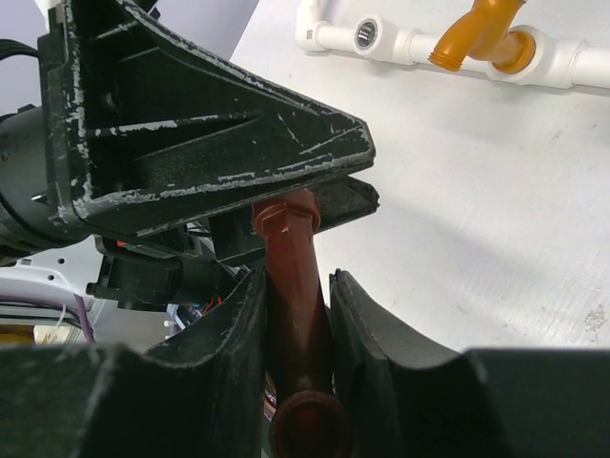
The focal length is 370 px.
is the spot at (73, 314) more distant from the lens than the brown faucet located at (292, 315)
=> yes
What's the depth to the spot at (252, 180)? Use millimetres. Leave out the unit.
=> 109
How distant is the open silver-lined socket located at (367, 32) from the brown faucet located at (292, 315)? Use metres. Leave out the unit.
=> 0.336
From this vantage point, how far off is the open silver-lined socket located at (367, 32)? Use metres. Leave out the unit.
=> 0.360
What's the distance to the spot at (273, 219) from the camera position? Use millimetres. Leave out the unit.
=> 139
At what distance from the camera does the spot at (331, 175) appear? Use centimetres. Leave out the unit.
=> 11.3
